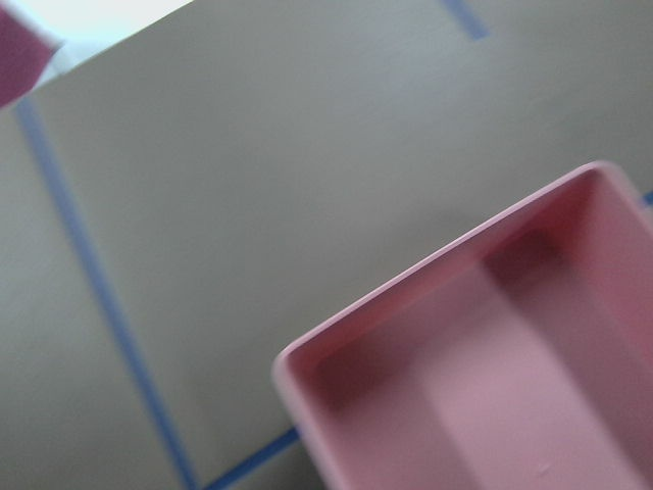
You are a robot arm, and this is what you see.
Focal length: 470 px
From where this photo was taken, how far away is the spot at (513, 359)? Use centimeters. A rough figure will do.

The spot at (513, 359) sits about 37 cm away.

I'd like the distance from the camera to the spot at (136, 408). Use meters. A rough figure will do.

0.38 m or so.

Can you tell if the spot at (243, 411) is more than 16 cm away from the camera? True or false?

true

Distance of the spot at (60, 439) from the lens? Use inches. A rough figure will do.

Approximately 15 in.

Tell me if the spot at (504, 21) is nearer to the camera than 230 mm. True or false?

false

